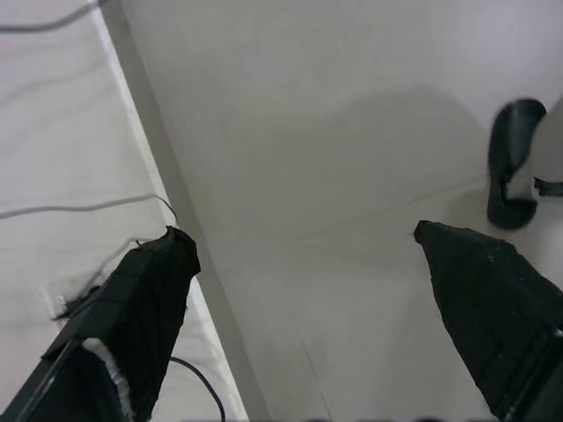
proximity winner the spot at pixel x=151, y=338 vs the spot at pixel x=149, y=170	The spot at pixel x=151, y=338.
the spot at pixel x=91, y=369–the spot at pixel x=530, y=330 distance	7.7 centimetres.
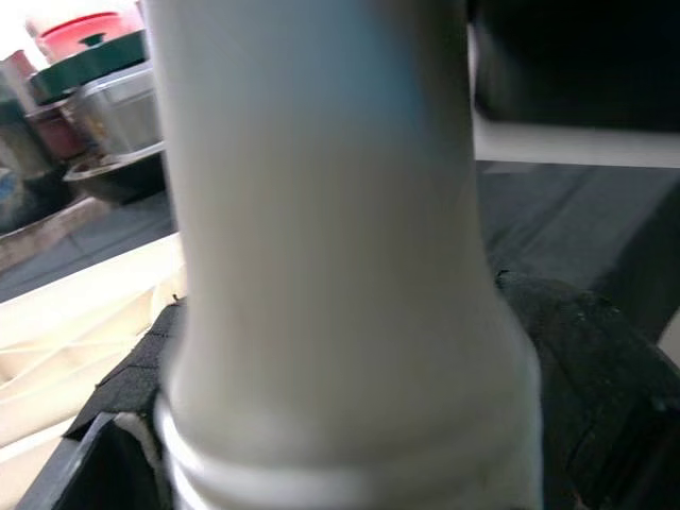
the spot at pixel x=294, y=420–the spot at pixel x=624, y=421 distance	4.7 centimetres.
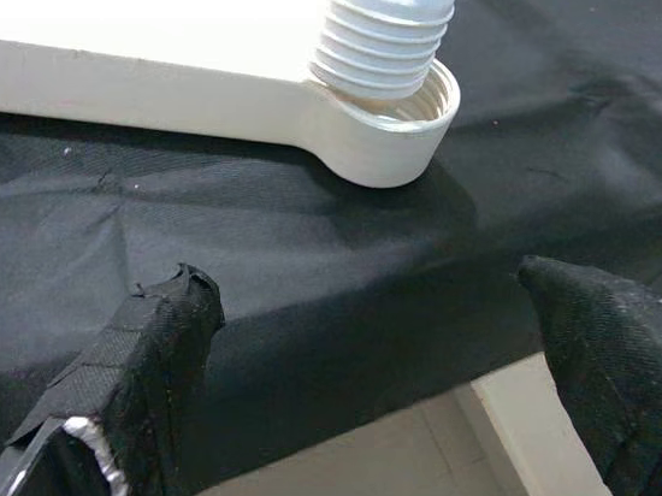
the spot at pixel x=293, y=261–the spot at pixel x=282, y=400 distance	5.6 centimetres.
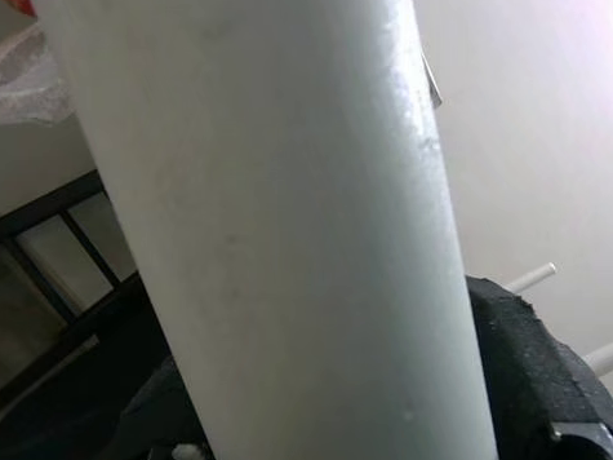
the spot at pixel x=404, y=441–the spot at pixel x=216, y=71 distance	4.1 centimetres.
